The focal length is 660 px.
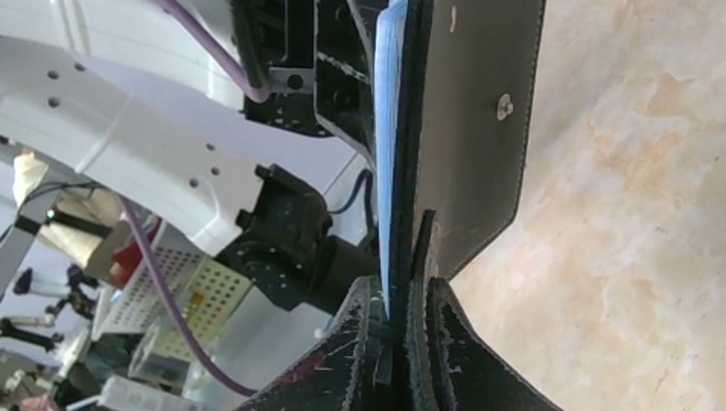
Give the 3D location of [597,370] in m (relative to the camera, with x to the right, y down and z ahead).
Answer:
(0.118, 0.083, 0.322)

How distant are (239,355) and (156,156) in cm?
46.9

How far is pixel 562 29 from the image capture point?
52.5 cm

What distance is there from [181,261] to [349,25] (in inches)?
30.16

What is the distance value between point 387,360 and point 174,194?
406 millimetres

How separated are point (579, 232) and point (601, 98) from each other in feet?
0.339

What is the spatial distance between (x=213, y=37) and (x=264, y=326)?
0.547 meters

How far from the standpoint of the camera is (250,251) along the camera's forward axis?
50.0 centimetres

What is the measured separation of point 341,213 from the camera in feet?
2.601

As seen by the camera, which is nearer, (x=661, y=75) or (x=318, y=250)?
(x=661, y=75)

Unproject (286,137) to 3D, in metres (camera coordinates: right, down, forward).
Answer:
(-0.094, -0.086, 0.843)

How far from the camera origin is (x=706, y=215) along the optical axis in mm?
305

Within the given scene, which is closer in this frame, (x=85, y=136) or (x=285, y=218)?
(x=85, y=136)

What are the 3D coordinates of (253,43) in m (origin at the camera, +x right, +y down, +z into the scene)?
(-0.054, -0.081, 0.332)

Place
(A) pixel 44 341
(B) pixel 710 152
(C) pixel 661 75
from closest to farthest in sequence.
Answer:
(B) pixel 710 152
(C) pixel 661 75
(A) pixel 44 341

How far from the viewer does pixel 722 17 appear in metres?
0.359

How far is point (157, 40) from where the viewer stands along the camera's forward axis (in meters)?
0.366

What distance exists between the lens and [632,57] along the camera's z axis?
42.1cm

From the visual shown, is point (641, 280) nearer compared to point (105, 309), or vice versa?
point (641, 280)

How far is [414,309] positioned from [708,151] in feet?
0.895

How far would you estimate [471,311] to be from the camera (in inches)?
17.74

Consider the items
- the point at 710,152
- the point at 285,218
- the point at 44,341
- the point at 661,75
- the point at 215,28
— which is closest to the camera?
the point at 710,152

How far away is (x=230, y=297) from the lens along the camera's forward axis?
97.9 cm
